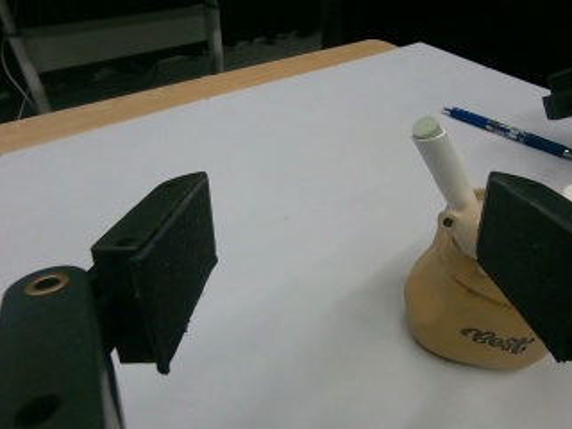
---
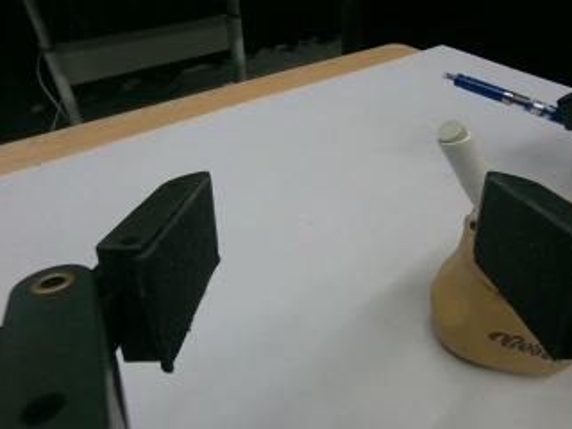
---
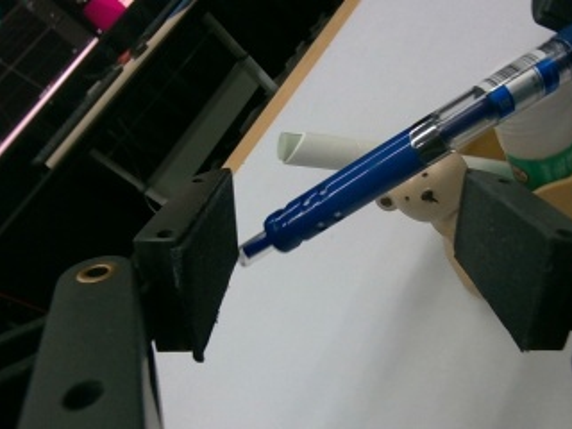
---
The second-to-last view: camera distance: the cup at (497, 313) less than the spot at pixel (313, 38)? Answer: Yep
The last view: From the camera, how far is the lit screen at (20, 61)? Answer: About 143.3 centimetres
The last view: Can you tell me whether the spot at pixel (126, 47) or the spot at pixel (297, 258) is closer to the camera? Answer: The spot at pixel (297, 258)
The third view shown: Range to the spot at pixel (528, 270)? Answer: About 6.9 centimetres
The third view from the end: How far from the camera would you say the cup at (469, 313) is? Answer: About 18.1 centimetres
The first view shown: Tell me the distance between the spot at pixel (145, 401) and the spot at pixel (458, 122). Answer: About 40.2 centimetres
